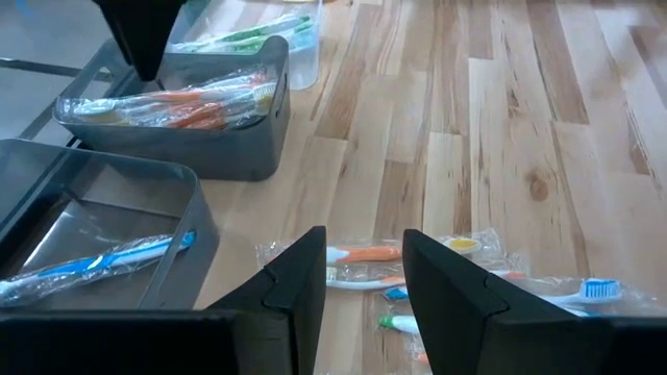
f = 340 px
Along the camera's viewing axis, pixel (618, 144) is 36.3 centimeters out.
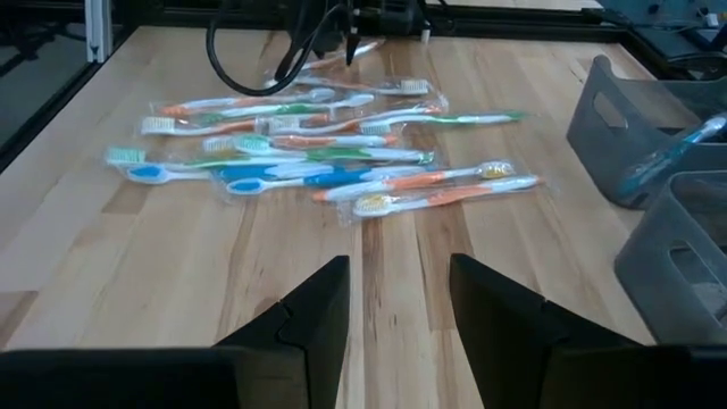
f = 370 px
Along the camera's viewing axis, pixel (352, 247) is 28.7 centimeters out.
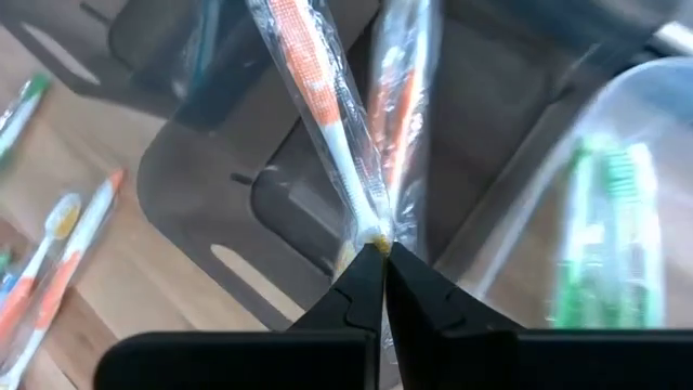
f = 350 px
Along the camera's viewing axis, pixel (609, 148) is 18.6 centimeters out.
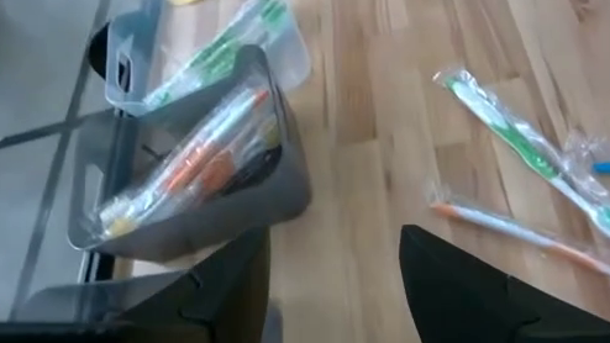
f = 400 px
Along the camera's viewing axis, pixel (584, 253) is 26.0 centimeters out.
